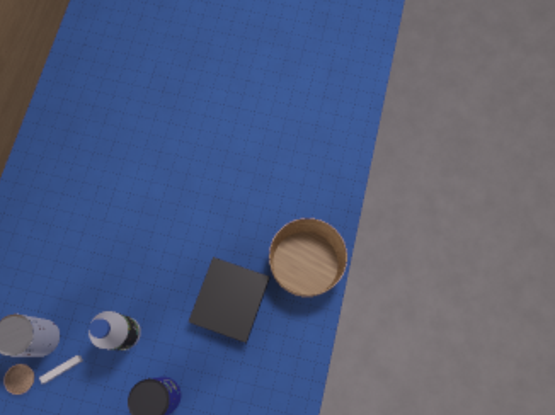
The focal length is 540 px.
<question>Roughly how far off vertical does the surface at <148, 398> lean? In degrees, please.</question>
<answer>90</answer>
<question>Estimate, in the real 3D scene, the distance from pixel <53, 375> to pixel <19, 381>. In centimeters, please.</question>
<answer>6.6</answer>
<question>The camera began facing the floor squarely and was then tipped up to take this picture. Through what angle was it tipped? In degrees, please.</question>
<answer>16</answer>
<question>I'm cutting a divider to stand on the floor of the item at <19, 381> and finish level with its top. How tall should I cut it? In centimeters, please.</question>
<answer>1.0</answer>
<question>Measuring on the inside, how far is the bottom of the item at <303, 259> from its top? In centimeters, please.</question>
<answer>7.4</answer>
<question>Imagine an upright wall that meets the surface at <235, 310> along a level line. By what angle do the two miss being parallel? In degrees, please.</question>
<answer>90</answer>
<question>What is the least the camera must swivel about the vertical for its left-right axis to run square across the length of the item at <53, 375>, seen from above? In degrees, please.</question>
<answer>56</answer>
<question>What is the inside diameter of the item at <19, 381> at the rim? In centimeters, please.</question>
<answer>4.8</answer>
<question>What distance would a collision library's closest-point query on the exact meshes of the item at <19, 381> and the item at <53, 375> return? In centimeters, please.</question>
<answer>1.1</answer>
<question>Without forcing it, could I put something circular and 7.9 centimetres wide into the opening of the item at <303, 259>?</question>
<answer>Yes.</answer>
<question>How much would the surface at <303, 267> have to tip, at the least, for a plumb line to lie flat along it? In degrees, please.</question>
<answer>90</answer>
